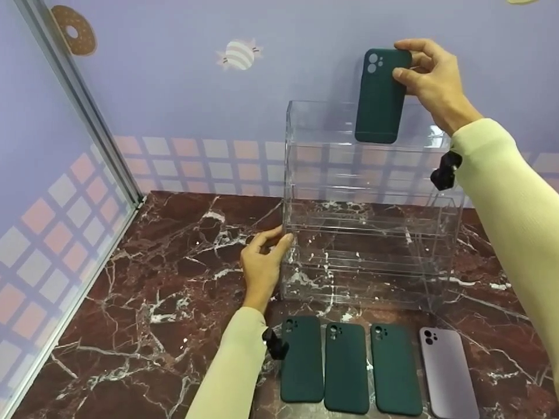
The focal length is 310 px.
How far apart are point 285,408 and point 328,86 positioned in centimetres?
60.5

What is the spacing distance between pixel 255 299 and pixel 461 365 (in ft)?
1.252

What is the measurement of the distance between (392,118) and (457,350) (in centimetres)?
43.4

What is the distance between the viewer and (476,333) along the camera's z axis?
0.569m

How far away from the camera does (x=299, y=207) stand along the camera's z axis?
2.728 feet

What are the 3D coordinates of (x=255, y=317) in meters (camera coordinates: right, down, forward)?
(-0.037, 0.171, 0.481)

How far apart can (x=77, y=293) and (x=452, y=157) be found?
0.826 metres

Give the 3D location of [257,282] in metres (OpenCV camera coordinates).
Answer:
(-0.037, 0.124, 0.517)

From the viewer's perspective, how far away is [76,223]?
720 mm

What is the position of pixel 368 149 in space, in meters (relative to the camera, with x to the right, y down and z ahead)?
(0.212, -0.142, 0.717)

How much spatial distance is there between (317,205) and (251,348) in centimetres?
46.0

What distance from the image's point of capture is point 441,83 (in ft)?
1.388

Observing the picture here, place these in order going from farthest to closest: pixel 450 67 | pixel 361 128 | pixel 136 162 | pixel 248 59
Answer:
pixel 136 162
pixel 248 59
pixel 361 128
pixel 450 67

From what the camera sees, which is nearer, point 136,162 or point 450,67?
point 450,67

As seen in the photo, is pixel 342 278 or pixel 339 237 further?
pixel 339 237

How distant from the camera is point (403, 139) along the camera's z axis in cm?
70.5

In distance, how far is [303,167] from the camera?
781 mm

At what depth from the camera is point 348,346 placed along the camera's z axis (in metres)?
0.561

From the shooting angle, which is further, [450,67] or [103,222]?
[103,222]

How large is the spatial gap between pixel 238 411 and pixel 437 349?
0.373 meters

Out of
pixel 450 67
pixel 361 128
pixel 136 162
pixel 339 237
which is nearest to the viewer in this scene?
pixel 450 67

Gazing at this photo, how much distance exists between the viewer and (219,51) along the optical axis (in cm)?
61.3

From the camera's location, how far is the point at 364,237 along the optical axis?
74.5 centimetres
